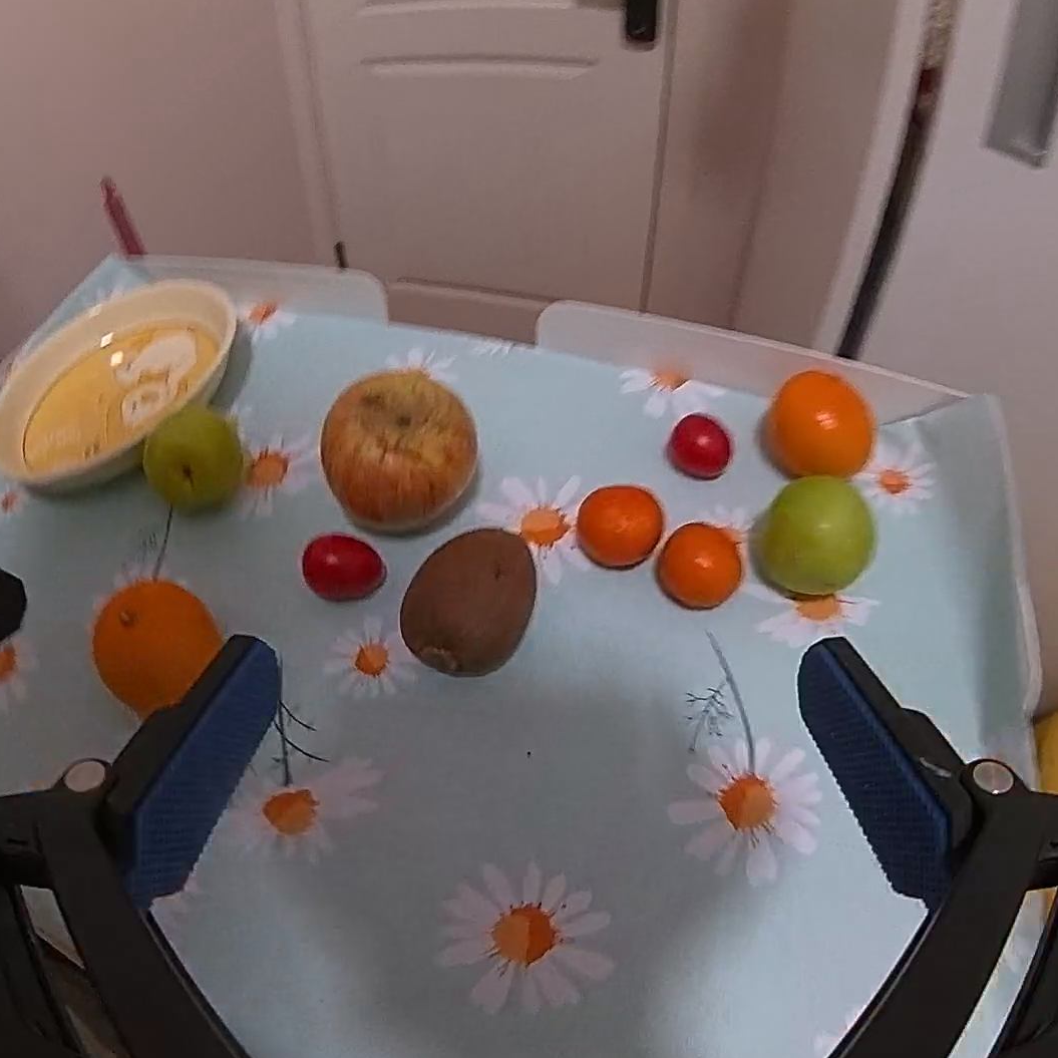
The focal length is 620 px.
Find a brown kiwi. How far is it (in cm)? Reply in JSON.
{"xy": [469, 598], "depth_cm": 22.0}
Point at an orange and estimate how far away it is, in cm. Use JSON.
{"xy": [620, 520], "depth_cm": 25.5}
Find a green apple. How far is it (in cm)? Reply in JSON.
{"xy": [814, 535], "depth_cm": 23.3}
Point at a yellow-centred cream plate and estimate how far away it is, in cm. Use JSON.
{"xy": [79, 403], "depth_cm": 34.4}
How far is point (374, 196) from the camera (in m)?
1.276
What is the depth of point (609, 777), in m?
0.207
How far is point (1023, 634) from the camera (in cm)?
19.5
